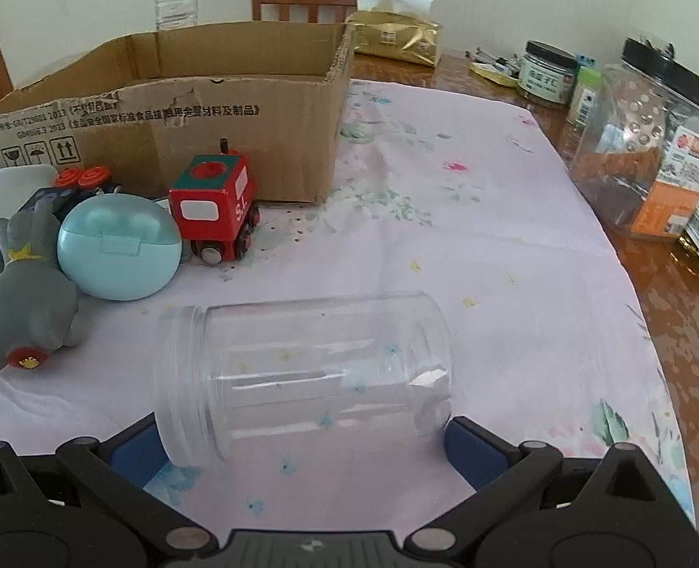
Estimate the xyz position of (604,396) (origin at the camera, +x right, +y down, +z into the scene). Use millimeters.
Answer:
(122, 50, 166)

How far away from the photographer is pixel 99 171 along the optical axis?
19.1 cm

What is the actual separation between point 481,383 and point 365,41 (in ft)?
1.663

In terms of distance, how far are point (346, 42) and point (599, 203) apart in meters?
0.225

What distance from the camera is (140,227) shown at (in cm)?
16.2

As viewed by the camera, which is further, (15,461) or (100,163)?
(100,163)

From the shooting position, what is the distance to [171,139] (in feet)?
0.665

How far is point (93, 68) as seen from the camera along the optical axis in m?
0.311

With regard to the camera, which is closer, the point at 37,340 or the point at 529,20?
the point at 37,340

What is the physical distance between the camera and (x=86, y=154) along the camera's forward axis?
205mm

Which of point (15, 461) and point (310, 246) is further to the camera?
point (310, 246)

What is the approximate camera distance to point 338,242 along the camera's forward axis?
0.221 metres

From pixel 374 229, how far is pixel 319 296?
0.197 ft

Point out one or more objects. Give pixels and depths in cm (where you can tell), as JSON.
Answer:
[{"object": "tissue pack", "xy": [398, 33], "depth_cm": 48.5}, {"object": "clear lidless jar", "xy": [303, 375]}, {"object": "red toy train", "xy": [213, 206], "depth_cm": 17.2}, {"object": "teal case", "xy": [119, 251], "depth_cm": 16.0}]

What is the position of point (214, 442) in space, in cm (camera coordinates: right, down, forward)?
(-3.6, 4.3, 10.3)

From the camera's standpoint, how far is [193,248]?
0.640 feet

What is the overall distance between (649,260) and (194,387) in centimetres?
30.9

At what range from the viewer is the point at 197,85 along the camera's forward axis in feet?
0.596
